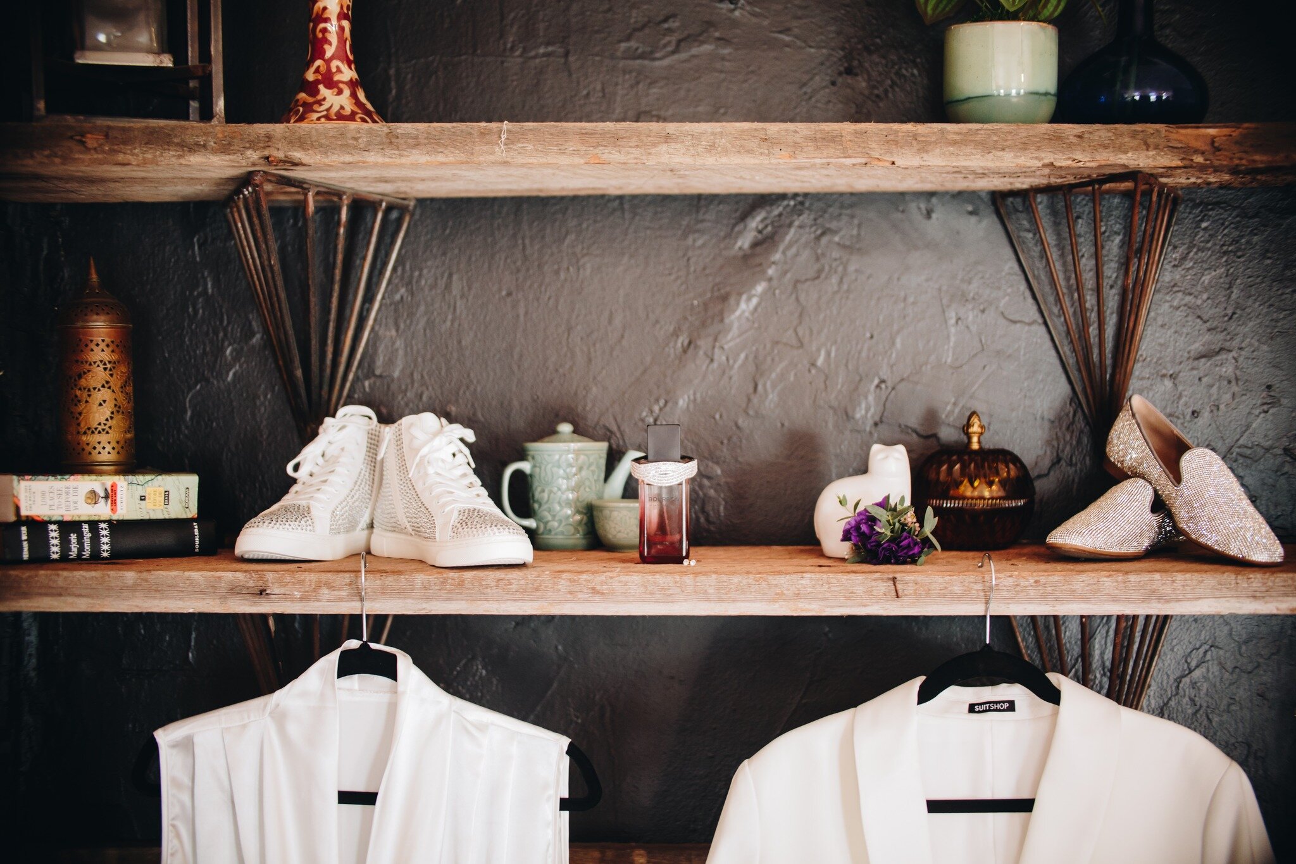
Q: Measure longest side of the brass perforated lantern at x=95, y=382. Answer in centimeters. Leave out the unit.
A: 21.3
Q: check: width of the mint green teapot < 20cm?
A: Yes
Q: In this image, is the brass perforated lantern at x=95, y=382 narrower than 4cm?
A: No
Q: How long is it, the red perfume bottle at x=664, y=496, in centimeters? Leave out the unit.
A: 12.9
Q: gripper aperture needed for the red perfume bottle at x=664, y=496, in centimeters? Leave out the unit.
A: 4.5
